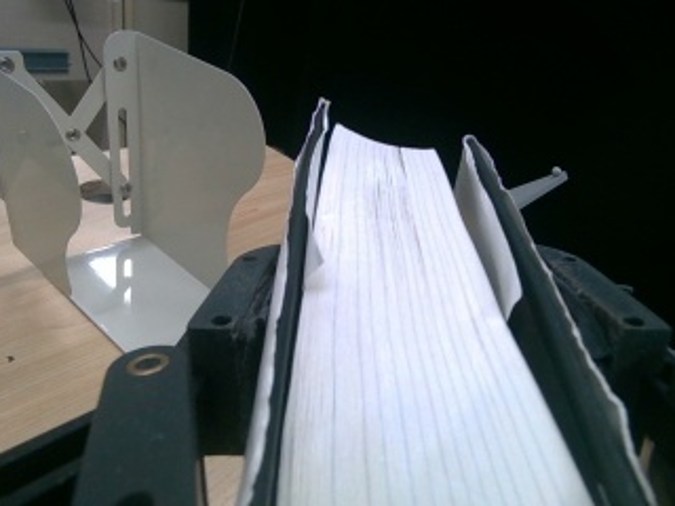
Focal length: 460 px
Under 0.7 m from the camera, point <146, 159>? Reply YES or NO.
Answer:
YES
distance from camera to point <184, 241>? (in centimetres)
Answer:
around 37.0 cm
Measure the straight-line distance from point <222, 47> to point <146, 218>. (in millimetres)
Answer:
around 1195 mm
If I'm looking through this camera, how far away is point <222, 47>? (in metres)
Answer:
around 1.410 m
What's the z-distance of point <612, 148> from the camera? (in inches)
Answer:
around 27.5 in
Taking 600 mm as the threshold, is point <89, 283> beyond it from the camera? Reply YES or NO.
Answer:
NO
